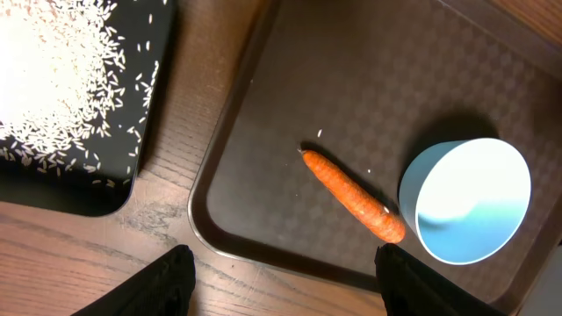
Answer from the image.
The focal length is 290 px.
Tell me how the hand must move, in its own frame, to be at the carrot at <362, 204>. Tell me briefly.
Move 3 inches right, 3 inches down and 6 inches forward.
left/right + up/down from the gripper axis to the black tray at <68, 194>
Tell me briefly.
The gripper should go 7 inches left and 2 inches down.
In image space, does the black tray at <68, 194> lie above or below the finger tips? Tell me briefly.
In the image, the black tray at <68, 194> is above the finger tips.
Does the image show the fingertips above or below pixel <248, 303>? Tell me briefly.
In the image, the fingertips are above pixel <248, 303>.
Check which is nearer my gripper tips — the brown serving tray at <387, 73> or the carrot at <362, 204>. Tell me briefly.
Go with the carrot.
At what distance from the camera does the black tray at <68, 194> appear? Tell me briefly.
It's 9 inches away.
